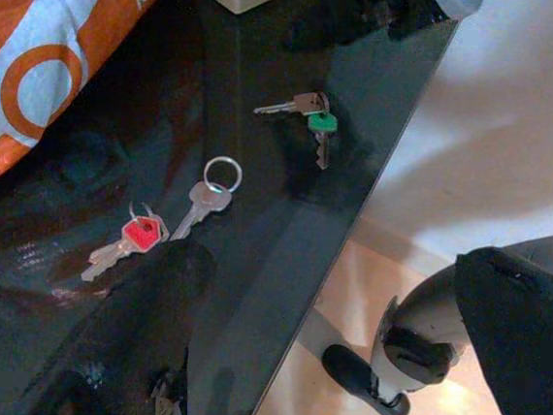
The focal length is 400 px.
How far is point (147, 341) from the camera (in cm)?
6.8
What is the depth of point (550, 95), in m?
0.487
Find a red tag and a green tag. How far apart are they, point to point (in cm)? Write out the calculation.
Red tag: at (142, 231), depth ≈ 22.7 cm
Green tag: at (323, 122), depth ≈ 28.3 cm
Difference across the image ≈ 13.3 cm
Depth difference = 28.3 - 22.7 = 5.6 cm
Distance = sqrt(difference across the image^2 + depth difference^2) = sqrt(13.3^2 + 5.6^2) = 14.4 cm
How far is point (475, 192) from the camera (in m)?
0.693
